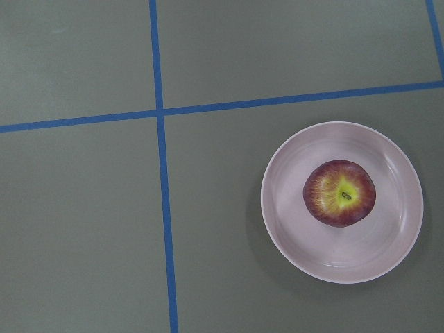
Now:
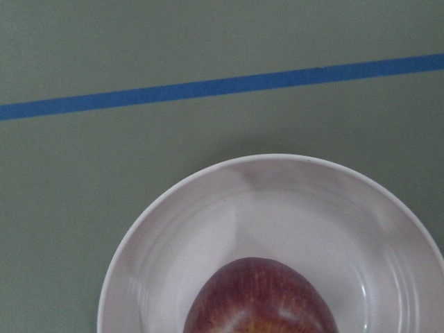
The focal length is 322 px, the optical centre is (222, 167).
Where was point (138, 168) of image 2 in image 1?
[269, 133]
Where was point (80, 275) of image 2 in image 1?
[241, 184]
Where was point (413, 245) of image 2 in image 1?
[399, 161]
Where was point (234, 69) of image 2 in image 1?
[313, 90]
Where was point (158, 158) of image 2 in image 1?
[279, 129]
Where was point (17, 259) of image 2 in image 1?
[210, 176]
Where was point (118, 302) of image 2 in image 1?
[267, 189]
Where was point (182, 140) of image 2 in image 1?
[290, 121]
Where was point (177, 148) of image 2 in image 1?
[288, 124]
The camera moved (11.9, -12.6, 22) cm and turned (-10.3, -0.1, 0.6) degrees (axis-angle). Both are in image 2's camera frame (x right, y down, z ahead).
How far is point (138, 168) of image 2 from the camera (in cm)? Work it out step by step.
In image 1: (269, 133)
Lens distortion: small
Corrected for the turn = (269, 133) rotated by (10.3, 0.1, -0.6) degrees = (271, 72)
Disparity in x = 271 - 138 = 133 px
Pixels from centre = 271 - 222 = 49 px
Depth = (focal length * move right - pixels from centre * move ahead) / disparity = (322 * 11.9 - 49 * 22) / 133 = (3831.8 - 1078) / 133 = 2753.8 / 133 = 20.7 cm
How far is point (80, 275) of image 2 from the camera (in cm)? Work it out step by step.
In image 1: (241, 184)
Lens distortion: small
Corrected for the turn = (241, 184) rotated by (10.3, 0.1, -0.6) degrees = (242, 126)
Disparity in x = 242 - 80 = 162 px
Pixels from centre = 242 - 222 = 20 px
Depth = (focal length * move right - pixels from centre * move ahead) / disparity = (322 * 11.9 - 20 * 22) / 162 = (3831.8 - 440) / 162 = 3391.8 / 162 = 20.9 cm
